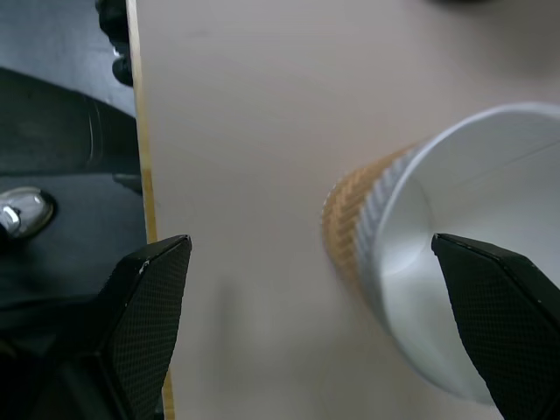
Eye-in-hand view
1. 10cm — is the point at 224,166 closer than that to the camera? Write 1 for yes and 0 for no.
0
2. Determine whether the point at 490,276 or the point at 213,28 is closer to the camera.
point at 490,276
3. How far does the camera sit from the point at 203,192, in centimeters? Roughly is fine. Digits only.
16
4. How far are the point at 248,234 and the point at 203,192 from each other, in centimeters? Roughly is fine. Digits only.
3
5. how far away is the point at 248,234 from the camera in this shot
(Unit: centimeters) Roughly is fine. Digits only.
17
